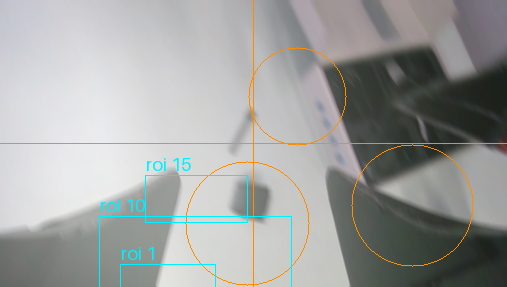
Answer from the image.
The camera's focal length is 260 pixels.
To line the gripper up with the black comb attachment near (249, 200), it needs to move 0.7 centimetres to the left.
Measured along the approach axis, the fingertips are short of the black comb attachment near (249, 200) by 9.5 centimetres.
